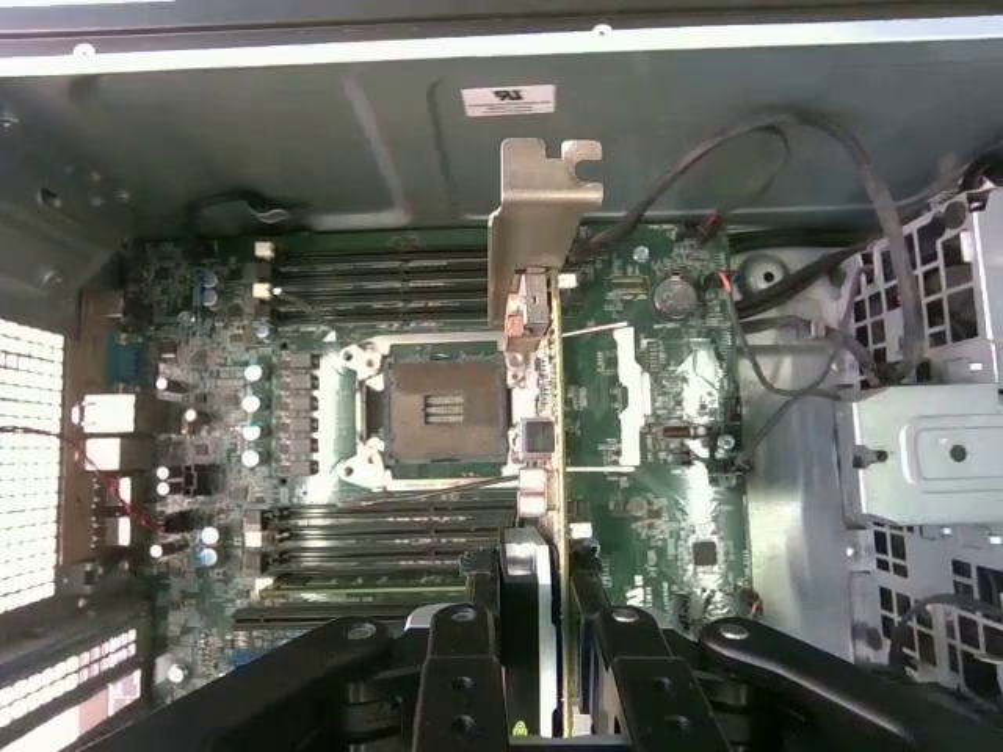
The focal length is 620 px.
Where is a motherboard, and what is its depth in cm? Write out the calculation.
Location: (347, 437)
Endpoints: (119, 475), (738, 422)
Span in the image = sqrt((738 - 119)^2 + (475 - 422)^2) = 621 px
Real span ≈ 29.3 cm
Distance = focal length * real span / span in the image = 620 * 29.3 / 621 = 29.3 cm
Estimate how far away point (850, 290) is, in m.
0.289
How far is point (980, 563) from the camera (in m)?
0.234
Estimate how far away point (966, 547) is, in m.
0.239
